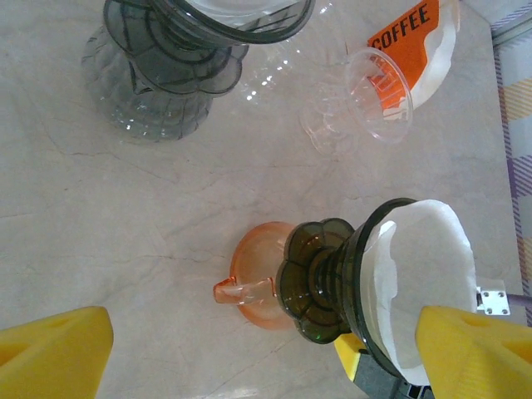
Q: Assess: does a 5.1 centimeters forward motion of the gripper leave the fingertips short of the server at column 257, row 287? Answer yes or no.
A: yes
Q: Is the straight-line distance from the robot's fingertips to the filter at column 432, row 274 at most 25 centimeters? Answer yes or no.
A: yes
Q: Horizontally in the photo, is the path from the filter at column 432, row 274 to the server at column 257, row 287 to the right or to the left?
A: left
